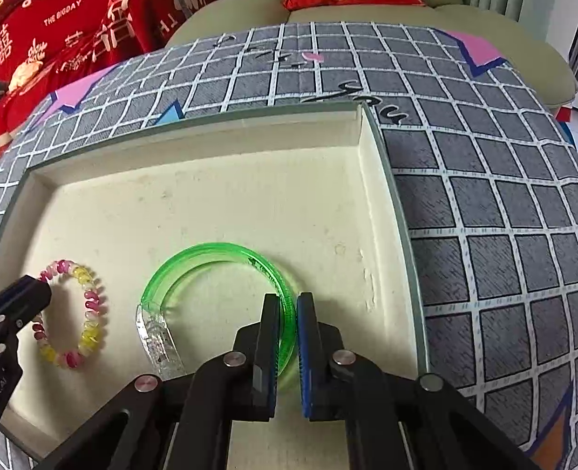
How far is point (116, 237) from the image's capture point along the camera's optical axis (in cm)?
16.3

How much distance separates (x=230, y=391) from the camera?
65 millimetres

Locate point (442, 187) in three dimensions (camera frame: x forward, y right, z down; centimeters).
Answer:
(15.7, 9.5, -2.9)

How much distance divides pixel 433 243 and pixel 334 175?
7.0 centimetres

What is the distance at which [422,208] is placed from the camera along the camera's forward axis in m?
0.152

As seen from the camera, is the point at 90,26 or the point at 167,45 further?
the point at 90,26

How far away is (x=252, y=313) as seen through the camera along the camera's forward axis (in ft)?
0.434

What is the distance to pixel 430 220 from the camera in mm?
148

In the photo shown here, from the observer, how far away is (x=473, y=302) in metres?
0.123

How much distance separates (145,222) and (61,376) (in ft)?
0.386

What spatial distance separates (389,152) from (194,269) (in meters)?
0.139

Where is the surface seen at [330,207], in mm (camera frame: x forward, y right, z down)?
(158, 23, -15)

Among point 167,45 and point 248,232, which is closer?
point 248,232

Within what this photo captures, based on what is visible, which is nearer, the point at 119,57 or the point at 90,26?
the point at 119,57

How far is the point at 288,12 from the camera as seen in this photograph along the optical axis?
61.7cm

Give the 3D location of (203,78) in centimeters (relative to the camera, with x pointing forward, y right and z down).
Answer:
(24.5, -8.5, -15.6)

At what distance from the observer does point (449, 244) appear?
0.140 metres

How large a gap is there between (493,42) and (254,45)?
0.573 meters

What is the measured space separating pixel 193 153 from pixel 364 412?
0.177m

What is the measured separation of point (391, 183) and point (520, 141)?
0.165 meters

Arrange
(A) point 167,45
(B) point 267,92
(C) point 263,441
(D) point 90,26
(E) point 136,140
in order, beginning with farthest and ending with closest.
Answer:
1. (D) point 90,26
2. (A) point 167,45
3. (B) point 267,92
4. (E) point 136,140
5. (C) point 263,441

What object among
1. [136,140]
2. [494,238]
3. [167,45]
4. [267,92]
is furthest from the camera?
[167,45]

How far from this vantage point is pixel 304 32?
0.277 m
